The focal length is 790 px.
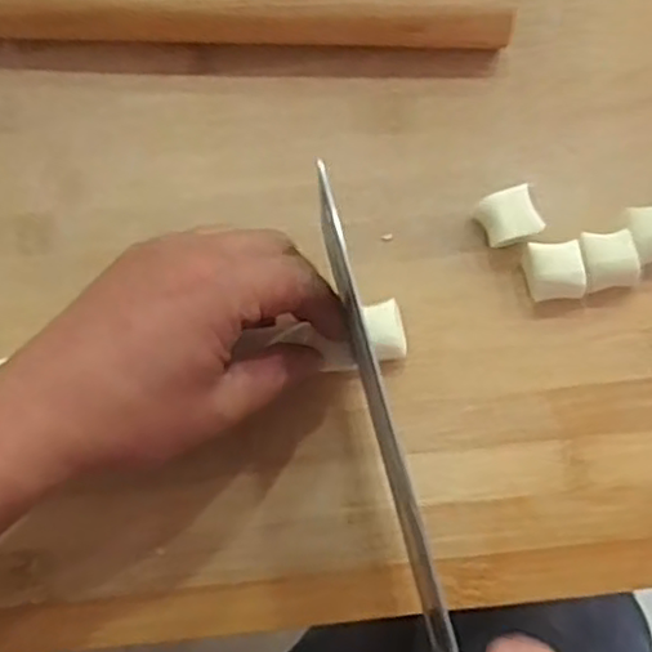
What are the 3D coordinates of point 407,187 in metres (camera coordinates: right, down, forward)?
(0.040, -0.067, 0.383)

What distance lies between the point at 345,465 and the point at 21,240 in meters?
0.185

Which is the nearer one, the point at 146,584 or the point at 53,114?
the point at 146,584

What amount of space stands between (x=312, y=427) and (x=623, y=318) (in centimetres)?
14.8

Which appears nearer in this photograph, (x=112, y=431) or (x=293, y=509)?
(x=112, y=431)

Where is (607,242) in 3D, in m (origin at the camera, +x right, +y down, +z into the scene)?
(0.125, -0.037, 0.356)

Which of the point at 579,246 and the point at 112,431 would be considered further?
the point at 579,246

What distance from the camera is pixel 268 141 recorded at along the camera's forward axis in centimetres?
38.7

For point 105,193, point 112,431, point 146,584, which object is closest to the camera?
point 112,431

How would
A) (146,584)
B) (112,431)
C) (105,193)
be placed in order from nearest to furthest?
(112,431) < (146,584) < (105,193)

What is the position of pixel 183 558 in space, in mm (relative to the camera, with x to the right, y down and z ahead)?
(-60, 98, 336)

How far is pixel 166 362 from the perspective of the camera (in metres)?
0.270

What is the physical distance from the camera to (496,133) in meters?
0.387

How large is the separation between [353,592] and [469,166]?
0.202 m

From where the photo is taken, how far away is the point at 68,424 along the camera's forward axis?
0.264m

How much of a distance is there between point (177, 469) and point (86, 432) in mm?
82

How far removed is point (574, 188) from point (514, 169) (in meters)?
0.029

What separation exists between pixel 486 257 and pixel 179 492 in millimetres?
175

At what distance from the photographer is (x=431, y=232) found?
1.236 feet

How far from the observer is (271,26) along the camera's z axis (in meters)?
0.380

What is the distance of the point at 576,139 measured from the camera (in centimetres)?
38.7

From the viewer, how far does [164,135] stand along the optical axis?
386mm

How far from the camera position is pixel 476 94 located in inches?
15.45
